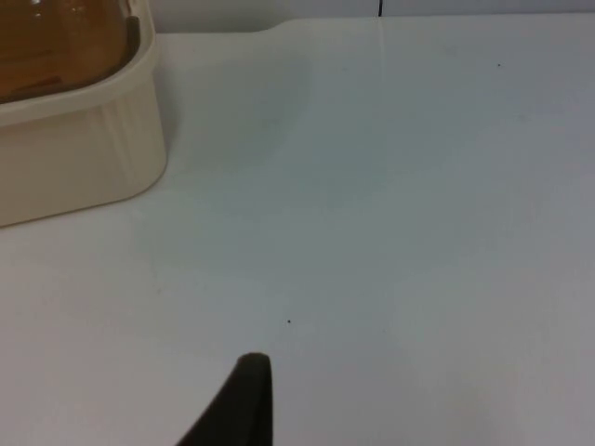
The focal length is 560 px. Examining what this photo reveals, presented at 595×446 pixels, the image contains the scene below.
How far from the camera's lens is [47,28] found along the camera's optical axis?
0.40 m

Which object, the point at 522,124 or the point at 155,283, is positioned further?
the point at 522,124

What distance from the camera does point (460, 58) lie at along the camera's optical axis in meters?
0.66

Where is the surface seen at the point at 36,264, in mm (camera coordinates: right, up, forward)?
(-213, -21, 468)

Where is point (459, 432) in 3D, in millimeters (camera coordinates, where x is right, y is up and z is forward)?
(104, -124, 365)

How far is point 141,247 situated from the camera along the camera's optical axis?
47.9 centimetres

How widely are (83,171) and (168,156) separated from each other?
0.10 m

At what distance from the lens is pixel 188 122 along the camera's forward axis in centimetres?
59.8

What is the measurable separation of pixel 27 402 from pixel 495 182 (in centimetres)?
42.1

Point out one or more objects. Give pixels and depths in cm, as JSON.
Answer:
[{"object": "box", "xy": [75, 158], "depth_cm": 46.0}, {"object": "lid", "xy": [56, 38], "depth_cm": 40.4}]

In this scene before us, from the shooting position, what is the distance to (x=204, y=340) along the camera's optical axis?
0.41 m

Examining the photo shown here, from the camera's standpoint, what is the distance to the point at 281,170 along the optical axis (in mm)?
542

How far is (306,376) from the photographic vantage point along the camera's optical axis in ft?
1.29

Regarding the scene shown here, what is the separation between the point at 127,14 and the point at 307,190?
21.3 cm

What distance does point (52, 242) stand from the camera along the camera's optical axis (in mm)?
484

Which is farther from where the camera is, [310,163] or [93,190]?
[310,163]

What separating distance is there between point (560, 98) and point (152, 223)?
0.44m

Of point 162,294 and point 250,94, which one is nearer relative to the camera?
point 162,294
